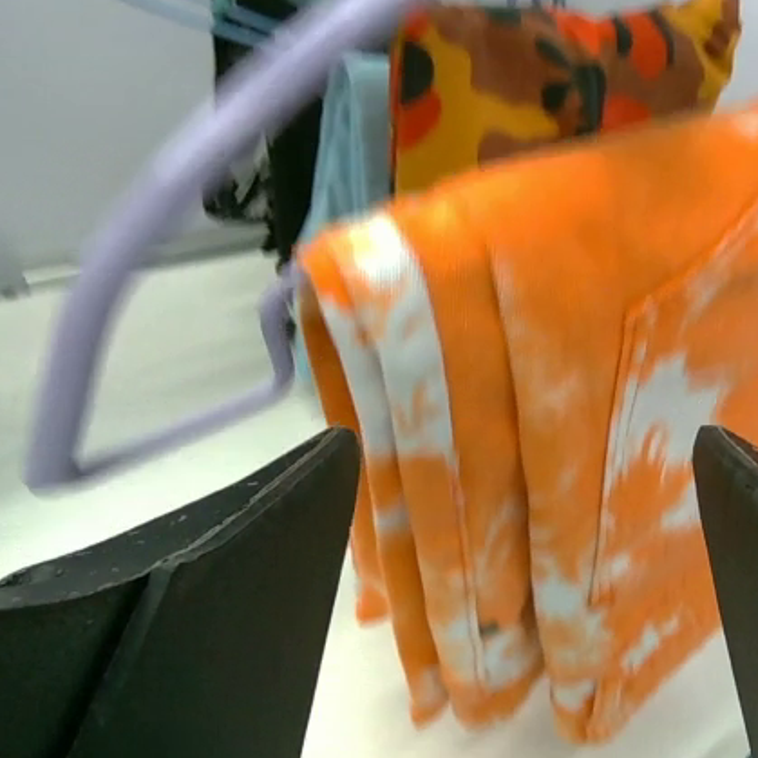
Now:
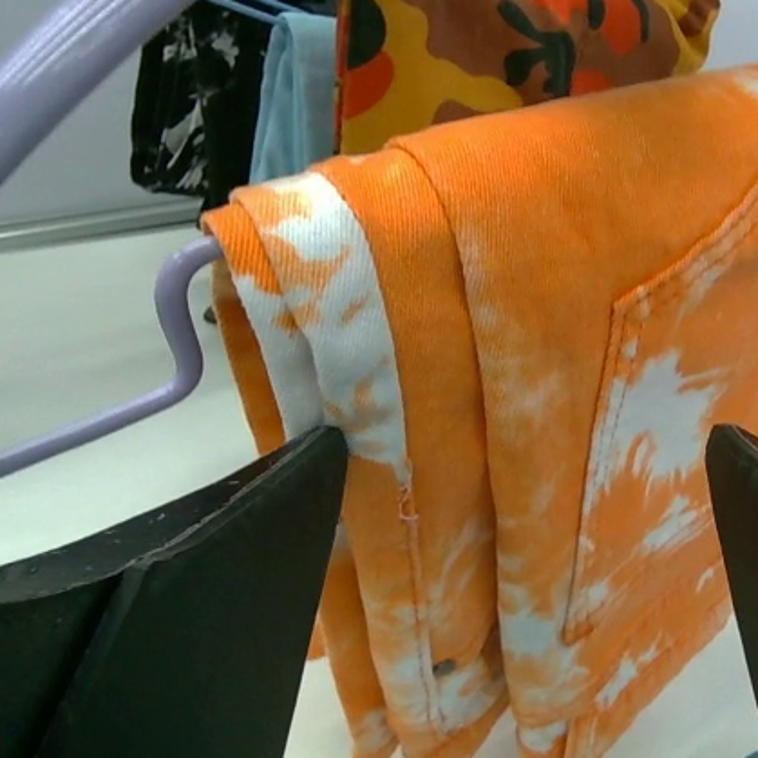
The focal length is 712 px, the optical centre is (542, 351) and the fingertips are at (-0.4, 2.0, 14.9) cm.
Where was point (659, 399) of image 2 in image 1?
[669, 395]
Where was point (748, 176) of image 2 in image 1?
[742, 202]
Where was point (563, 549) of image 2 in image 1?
[586, 524]
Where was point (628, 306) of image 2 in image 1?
[637, 316]
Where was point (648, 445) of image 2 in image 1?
[662, 435]
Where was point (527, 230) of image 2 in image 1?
[549, 257]
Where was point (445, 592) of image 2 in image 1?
[488, 562]
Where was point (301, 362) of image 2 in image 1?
[372, 369]
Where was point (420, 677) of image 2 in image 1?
[468, 636]
